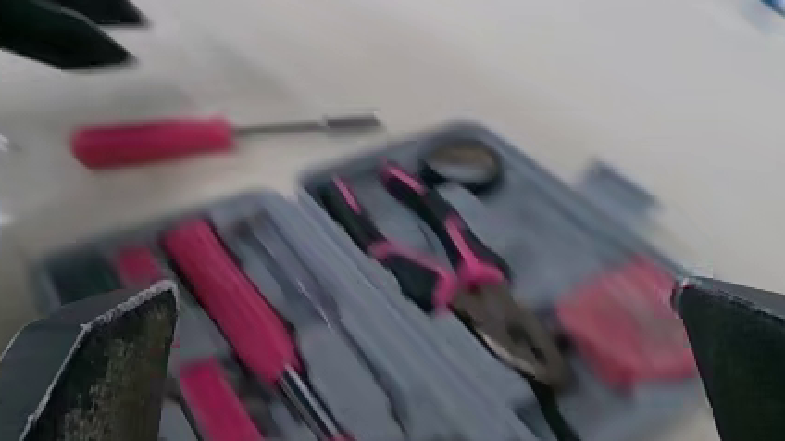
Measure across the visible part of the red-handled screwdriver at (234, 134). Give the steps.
Actual span ~ 17.5 cm
Endpoints: (73, 149), (379, 122)
Apparent span = sqrt((379 - 73)**2 + (149 - 122)**2) = 307 px
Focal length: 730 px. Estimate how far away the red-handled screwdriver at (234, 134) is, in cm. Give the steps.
Distance = focal length * actual span / apparent span = 730 * 17.5 / 307 = 41.6 cm
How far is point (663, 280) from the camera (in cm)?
30.9
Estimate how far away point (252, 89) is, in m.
0.47
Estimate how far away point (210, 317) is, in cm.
29.2
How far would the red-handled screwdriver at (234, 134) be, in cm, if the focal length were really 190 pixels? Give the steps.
Distance = focal length * actual span / apparent span = 190 * 17.5 / 307 = 10.8 cm
